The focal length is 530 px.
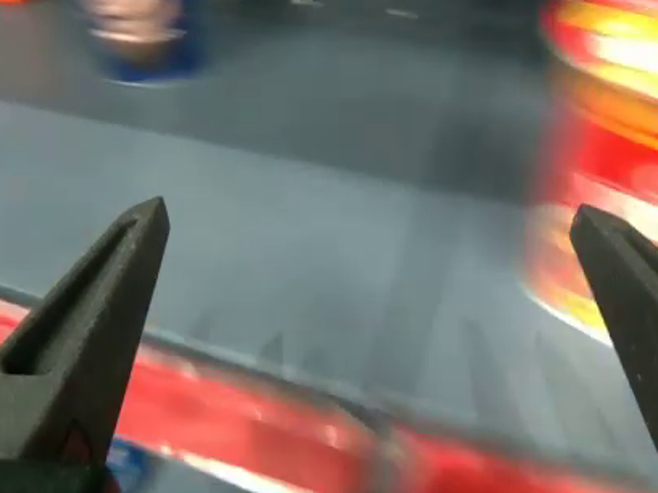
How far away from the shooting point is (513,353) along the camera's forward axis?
20.3cm

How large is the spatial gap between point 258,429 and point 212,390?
24 mm

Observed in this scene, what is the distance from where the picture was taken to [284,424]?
7.75 inches

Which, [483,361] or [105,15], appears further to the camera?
[105,15]

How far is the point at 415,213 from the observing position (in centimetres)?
24.7

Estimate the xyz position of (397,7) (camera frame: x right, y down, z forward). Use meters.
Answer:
(0.048, -0.168, 0.365)

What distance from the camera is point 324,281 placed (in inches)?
8.92

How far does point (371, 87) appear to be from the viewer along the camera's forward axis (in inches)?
12.25

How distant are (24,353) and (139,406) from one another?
13.9cm

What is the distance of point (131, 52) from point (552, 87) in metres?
0.259

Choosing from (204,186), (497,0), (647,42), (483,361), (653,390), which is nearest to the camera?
(653,390)

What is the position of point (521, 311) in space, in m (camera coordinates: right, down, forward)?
(0.078, 0.026, 0.213)

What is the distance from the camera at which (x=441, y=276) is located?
0.225 m

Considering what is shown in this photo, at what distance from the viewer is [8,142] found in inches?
11.67

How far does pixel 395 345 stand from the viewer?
0.684 ft

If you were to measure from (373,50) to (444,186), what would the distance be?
0.128m

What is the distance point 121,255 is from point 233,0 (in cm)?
34.2

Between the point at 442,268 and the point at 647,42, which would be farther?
the point at 442,268

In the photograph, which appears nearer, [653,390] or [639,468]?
[653,390]

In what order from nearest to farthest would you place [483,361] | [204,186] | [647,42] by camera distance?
[647,42] < [483,361] < [204,186]

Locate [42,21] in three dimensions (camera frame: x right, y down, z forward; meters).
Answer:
(-0.215, -0.169, 0.395)

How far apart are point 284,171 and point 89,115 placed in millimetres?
130

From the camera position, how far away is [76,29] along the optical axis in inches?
15.08
